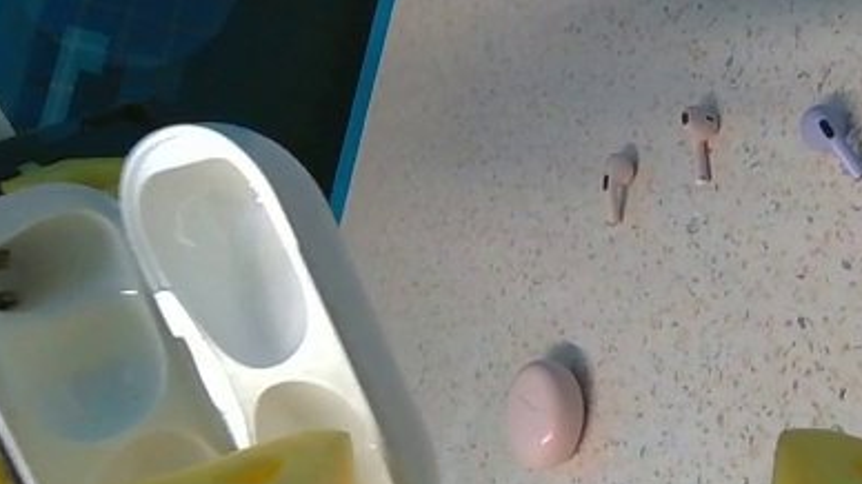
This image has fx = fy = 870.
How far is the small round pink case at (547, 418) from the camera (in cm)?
38.3
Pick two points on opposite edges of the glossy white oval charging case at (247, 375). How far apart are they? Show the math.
Physical size ≈ 4.3 cm
Endpoints: (17, 476), (373, 321)
Size in pixels = sqrt((373 - 17)^2 + (476 - 321)^2) = 388 px
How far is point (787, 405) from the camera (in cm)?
30.0
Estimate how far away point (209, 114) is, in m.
0.772
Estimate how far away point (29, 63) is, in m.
0.701
